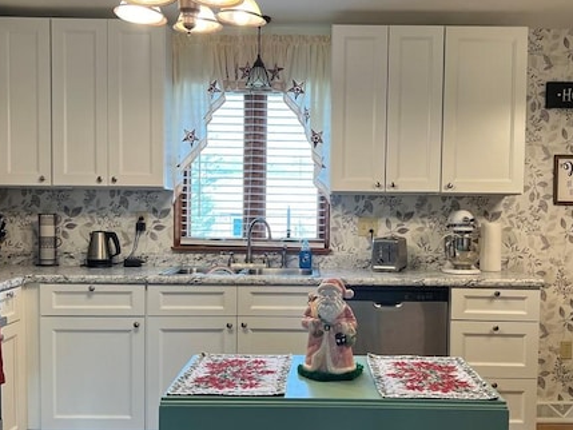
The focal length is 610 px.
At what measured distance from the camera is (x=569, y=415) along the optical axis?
3.68 m

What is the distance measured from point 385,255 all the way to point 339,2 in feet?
4.70

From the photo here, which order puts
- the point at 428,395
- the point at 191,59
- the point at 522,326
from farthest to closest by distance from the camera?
1. the point at 191,59
2. the point at 522,326
3. the point at 428,395

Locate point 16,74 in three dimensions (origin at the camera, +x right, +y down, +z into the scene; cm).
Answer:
(-151, -78, 350)

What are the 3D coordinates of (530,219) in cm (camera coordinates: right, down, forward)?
(154, 3, 377)

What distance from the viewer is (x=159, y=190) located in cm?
377

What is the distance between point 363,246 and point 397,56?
3.77ft

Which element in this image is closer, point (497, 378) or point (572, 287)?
point (497, 378)

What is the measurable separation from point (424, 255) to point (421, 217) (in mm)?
244

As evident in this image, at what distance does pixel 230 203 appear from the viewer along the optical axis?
3.88 metres

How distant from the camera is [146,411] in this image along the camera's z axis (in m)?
3.19

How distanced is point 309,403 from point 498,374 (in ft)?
6.44

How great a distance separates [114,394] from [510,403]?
2118 mm

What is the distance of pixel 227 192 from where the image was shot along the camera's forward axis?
3883 mm

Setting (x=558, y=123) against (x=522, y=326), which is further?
(x=558, y=123)

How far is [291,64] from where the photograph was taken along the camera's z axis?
372 centimetres

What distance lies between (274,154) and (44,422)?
2015mm

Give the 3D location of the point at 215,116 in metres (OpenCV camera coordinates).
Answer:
(-0.44, -0.61, 3.84)

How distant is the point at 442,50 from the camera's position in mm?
3455

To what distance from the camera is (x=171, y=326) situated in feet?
10.5

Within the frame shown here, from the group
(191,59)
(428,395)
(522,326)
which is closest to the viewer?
(428,395)

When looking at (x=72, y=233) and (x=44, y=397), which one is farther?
(x=72, y=233)

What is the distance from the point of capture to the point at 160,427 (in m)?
1.59
